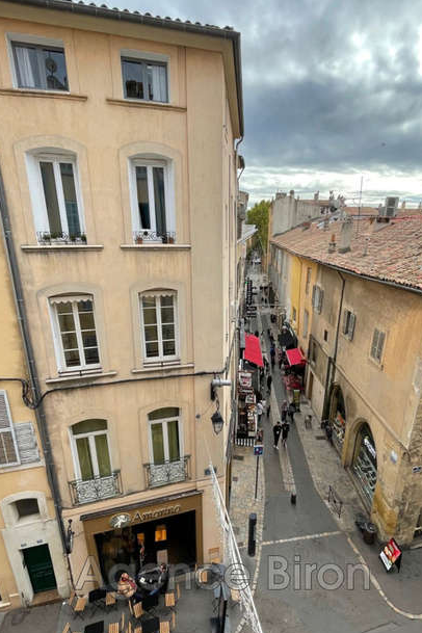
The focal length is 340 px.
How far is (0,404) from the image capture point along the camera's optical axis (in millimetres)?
8337

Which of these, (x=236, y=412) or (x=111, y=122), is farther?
(x=236, y=412)

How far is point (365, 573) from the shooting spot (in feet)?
36.0

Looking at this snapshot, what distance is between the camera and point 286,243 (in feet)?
123

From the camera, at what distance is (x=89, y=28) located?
24.3ft

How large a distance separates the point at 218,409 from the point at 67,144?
24.6 ft

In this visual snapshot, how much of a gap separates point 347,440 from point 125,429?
11786 millimetres

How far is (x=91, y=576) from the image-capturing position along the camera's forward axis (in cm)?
1009

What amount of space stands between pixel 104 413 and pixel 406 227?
18.1 meters

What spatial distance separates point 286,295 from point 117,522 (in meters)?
29.5

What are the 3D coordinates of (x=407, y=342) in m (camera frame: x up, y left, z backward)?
(-0.91, -6.59, -11.16)

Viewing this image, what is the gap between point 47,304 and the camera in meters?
8.11

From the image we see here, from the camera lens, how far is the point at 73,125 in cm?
767

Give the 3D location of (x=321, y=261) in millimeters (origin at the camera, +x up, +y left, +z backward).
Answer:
(2903, -6075, -18852)

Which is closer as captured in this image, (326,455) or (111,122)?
(111,122)

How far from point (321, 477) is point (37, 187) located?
16.3 m

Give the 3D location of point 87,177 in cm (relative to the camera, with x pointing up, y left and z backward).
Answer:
(297, 266, -788)

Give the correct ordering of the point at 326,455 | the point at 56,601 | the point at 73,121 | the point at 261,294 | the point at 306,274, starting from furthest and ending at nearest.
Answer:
the point at 261,294, the point at 306,274, the point at 326,455, the point at 56,601, the point at 73,121

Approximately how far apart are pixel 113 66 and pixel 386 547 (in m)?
16.2

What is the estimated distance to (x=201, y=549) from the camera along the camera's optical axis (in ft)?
35.4

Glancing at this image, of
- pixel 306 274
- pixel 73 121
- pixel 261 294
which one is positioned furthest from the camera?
pixel 261 294

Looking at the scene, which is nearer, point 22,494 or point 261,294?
point 22,494

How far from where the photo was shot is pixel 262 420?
21169mm
